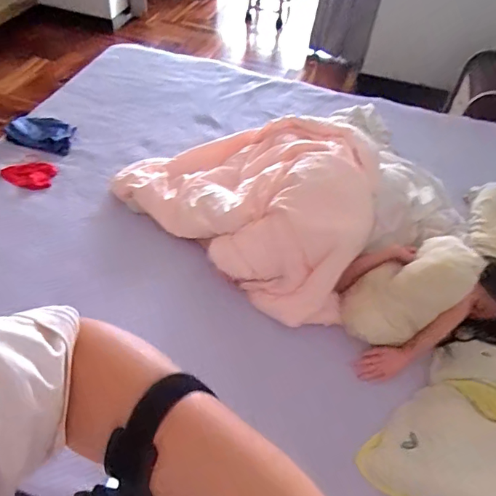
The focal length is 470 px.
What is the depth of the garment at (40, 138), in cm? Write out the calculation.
Edges: (4, 128), (71, 144)
Real size ≈ 26.1 cm
Size in pixels = √((71 - 4)² + (144 - 128)²) = 69 px
Depth = focal length × real size / size in pixels = 470 × 26.1 / 69 = 177.8 cm
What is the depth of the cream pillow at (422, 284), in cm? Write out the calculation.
Edges: (348, 333), (466, 244)
Real size ≈ 37.1 cm
Size in pixels = √((466 - 348)² + (333 - 244)²) = 148 px
Depth = focal length × real size / size in pixels = 470 × 37.1 / 148 = 117.8 cm
